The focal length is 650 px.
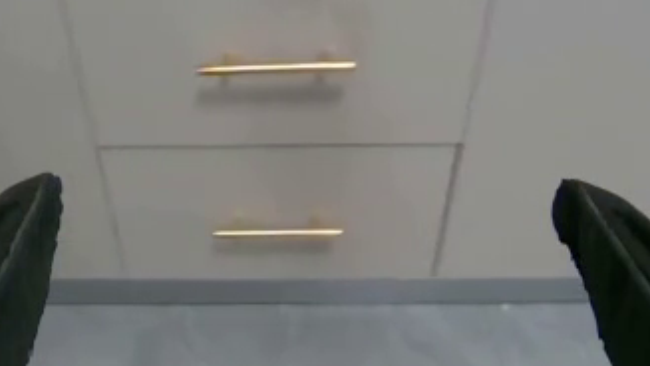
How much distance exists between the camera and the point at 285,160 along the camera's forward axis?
746mm

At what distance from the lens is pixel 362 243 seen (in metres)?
0.848

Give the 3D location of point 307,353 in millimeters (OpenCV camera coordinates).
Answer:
(-26, 224, 849)

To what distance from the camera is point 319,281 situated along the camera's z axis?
0.895 metres

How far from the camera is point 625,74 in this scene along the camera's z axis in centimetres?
70.5

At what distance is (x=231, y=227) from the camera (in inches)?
32.11

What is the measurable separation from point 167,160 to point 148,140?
35 millimetres

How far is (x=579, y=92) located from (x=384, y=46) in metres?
0.219

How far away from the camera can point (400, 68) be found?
68.1cm

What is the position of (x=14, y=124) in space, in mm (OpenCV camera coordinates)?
(-346, -66, 698)

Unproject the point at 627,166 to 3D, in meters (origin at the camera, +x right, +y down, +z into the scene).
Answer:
(0.346, -0.019, 0.788)

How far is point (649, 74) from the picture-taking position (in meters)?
0.707

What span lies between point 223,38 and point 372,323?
44.5cm

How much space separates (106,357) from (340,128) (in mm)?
439

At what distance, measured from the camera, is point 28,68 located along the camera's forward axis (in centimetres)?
65.4

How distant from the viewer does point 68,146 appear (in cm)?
71.9

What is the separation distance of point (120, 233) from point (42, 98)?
212mm

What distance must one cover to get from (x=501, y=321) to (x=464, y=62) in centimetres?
38.7
